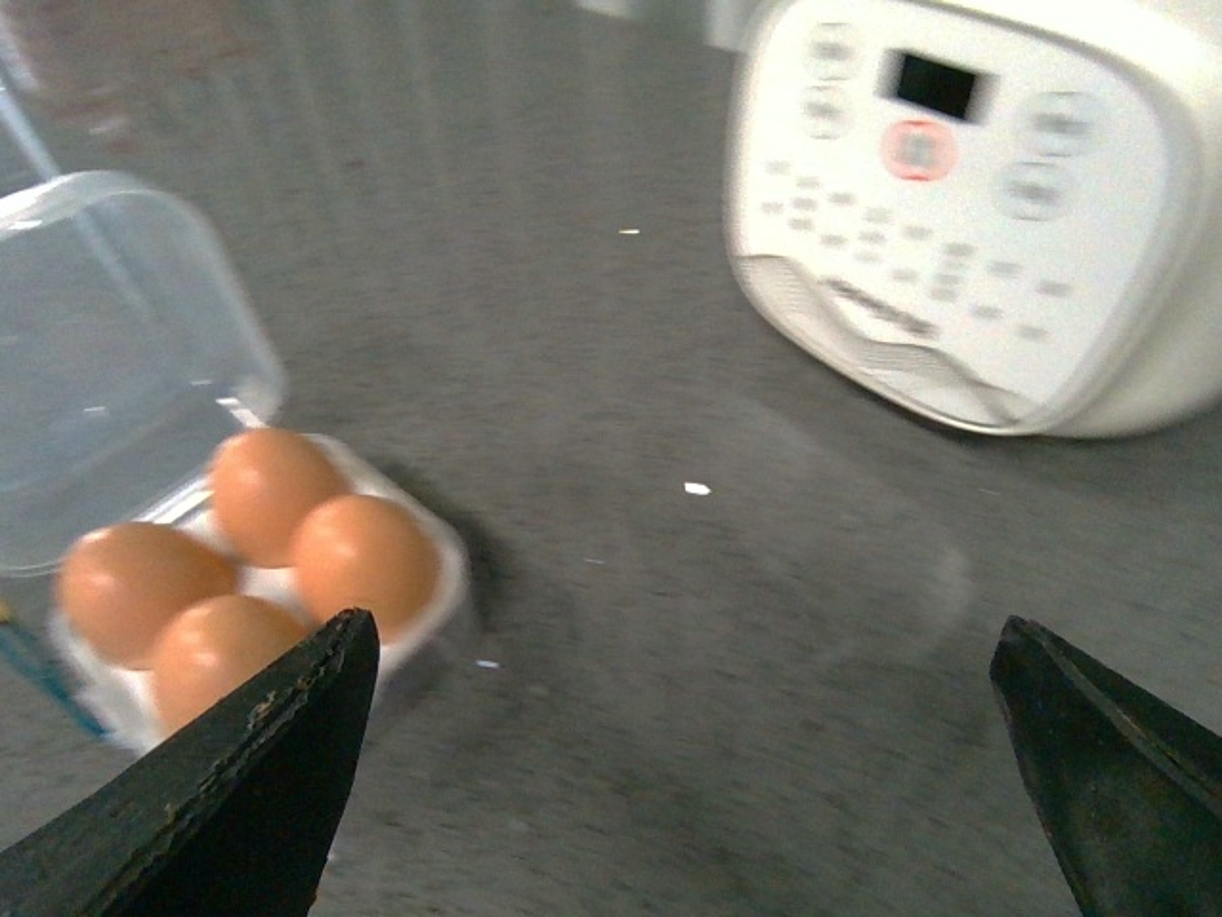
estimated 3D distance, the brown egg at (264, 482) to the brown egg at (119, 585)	0.048 m
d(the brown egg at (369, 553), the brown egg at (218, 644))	0.044 m
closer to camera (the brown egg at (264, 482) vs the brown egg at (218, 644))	the brown egg at (218, 644)
